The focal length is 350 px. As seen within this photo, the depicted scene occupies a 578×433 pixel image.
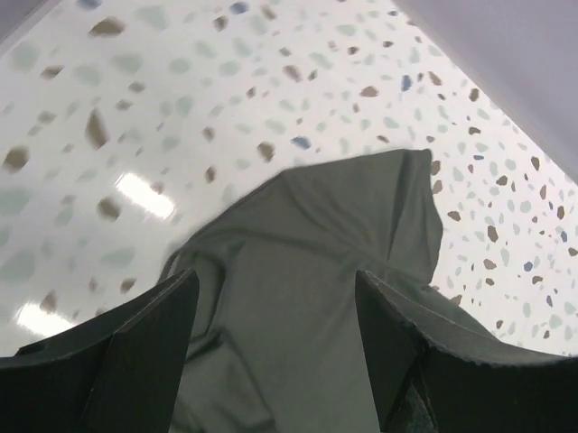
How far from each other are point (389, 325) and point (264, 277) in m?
0.236

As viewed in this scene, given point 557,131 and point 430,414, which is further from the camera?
point 557,131

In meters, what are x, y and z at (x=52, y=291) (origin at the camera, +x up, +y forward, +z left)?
(-0.056, 0.270, 0.188)

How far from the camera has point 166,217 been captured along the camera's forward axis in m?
0.304

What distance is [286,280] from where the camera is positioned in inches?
13.17

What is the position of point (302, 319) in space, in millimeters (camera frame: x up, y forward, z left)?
(-96, 336, -7)

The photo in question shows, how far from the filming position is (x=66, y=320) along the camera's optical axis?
10.70 inches

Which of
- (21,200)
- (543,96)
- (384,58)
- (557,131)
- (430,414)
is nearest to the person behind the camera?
(430,414)

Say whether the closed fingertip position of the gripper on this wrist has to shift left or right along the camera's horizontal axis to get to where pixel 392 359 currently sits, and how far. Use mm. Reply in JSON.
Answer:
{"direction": "right", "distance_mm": 35}

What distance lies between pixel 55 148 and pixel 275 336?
0.802 feet

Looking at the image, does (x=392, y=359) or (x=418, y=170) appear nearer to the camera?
(x=392, y=359)

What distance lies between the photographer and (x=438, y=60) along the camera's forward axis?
42.4cm

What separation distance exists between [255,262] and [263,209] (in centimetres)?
5.0

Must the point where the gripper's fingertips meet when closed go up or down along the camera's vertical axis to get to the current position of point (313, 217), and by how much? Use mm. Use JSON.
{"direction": "up", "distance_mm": 26}

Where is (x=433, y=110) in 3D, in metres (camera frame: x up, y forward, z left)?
(0.129, 0.414, -0.165)

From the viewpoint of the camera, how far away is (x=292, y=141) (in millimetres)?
350

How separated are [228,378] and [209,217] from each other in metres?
0.142

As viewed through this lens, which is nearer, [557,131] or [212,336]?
[212,336]

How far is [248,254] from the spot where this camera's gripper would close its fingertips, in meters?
0.179

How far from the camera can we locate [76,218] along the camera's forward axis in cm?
28.0

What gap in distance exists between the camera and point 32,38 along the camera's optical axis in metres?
0.282

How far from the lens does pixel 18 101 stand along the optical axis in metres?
0.274

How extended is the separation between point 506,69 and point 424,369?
0.469 m

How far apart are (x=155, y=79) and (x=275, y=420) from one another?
325 millimetres

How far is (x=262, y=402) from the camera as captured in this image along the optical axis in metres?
0.313

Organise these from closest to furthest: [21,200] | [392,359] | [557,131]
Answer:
[392,359], [21,200], [557,131]

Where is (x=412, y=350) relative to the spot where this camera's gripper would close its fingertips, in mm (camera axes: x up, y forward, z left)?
(-6, -67, -35)
